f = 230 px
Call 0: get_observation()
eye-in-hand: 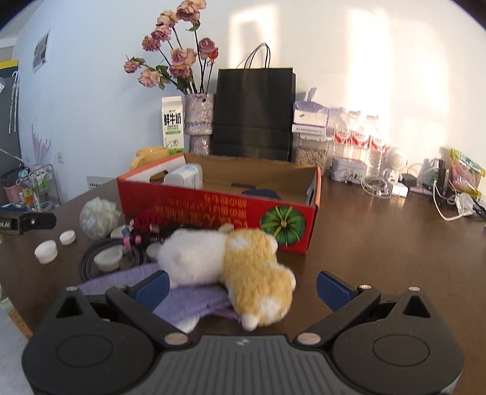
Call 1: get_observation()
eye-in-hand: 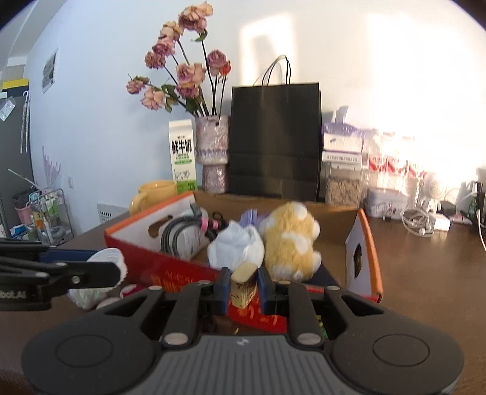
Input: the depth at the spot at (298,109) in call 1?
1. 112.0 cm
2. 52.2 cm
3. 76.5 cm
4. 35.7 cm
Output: 2
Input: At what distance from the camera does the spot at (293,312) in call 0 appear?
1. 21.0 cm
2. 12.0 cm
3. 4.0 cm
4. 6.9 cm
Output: 1
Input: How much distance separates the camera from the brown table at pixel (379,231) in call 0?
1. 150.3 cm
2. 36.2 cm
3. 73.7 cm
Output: 2
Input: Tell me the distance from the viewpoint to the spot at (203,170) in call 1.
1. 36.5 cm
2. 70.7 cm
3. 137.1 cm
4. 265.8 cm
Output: 2
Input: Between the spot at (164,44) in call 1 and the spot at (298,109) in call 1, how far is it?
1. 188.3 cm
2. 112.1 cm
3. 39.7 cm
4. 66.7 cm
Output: 3
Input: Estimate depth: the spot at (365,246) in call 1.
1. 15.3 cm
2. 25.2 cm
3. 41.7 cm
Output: 2
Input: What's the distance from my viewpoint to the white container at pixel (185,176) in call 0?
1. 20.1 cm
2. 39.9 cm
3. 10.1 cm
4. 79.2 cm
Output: 2
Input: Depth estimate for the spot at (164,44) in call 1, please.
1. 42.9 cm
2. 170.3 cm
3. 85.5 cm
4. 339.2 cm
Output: 1
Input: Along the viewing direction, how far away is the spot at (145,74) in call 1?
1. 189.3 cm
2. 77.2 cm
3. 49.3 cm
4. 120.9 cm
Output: 2
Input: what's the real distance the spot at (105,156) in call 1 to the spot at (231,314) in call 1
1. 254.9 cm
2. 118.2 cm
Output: 2
